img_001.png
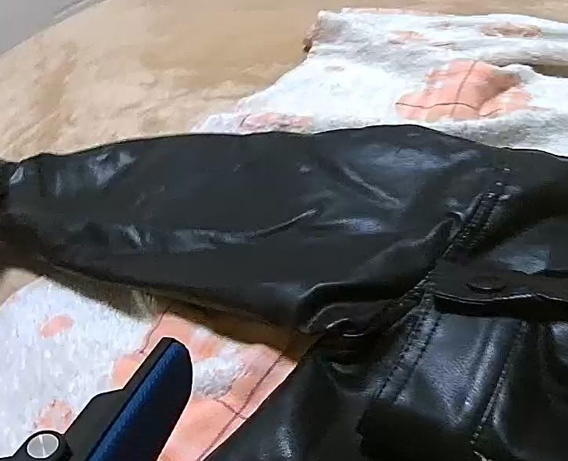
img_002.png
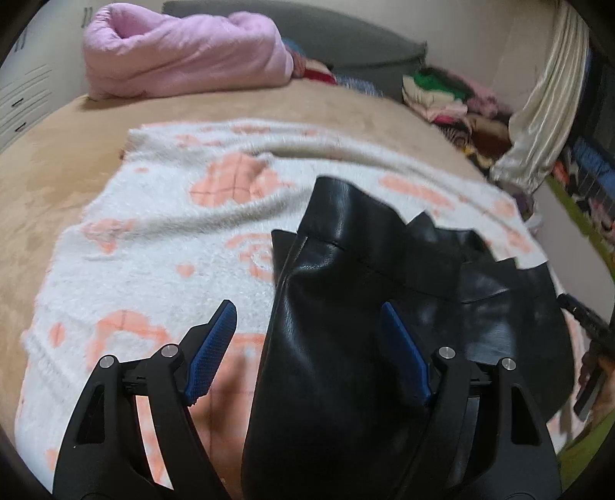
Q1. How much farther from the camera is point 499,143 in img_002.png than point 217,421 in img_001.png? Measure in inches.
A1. 40.5 inches

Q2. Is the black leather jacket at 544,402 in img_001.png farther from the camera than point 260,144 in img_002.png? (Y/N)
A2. N

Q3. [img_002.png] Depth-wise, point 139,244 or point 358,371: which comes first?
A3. point 358,371

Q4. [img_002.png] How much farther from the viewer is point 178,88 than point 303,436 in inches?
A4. 17.8 inches

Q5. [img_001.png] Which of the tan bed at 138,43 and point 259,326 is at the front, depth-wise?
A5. point 259,326

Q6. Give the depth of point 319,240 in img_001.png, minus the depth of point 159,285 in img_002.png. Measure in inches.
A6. 3.5 inches

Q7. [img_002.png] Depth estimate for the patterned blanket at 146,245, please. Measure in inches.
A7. 7.4 inches

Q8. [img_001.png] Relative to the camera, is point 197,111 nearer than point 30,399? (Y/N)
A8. N

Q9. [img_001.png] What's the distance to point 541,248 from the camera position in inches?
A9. 9.2 inches

